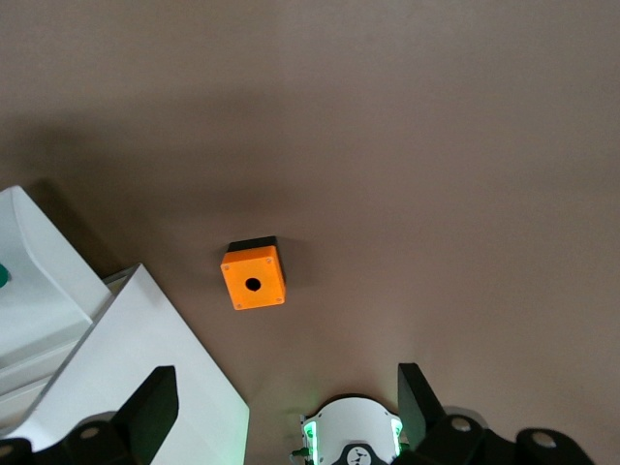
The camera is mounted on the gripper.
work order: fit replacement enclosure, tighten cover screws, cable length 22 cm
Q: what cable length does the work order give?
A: 22 cm
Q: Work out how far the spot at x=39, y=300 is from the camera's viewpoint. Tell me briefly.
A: Its depth is about 0.502 m.
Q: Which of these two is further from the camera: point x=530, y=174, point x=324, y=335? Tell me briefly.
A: Point x=324, y=335 is further.
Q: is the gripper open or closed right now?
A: it's open
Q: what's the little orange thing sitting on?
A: a plain brown surface
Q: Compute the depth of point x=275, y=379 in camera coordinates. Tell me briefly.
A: Roughly 0.682 m from the viewpoint.
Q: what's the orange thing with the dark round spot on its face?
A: it's a small box with a black base.
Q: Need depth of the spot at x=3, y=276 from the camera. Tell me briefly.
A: Close to 0.479 m.
